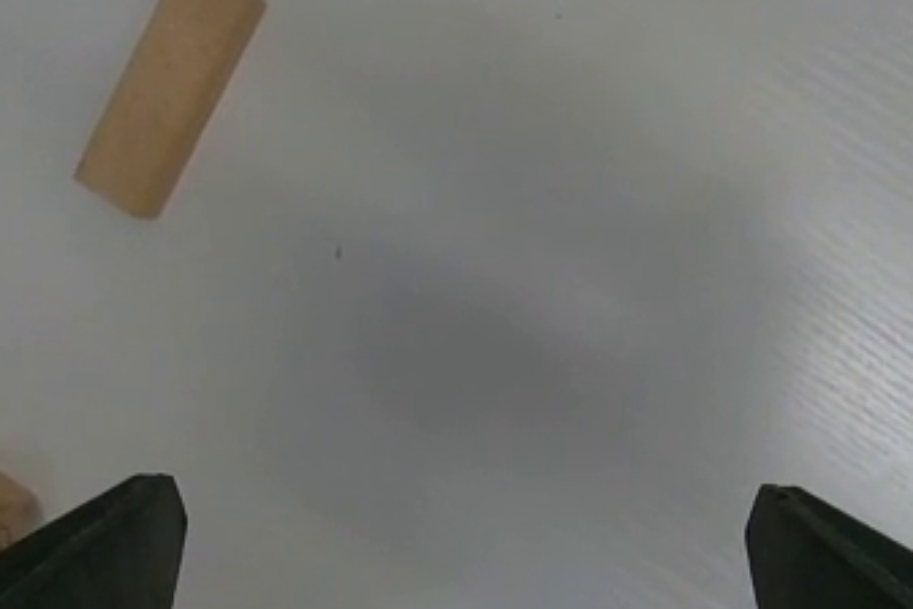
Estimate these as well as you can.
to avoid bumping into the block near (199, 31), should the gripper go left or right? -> right
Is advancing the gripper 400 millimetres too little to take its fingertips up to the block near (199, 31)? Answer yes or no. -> no
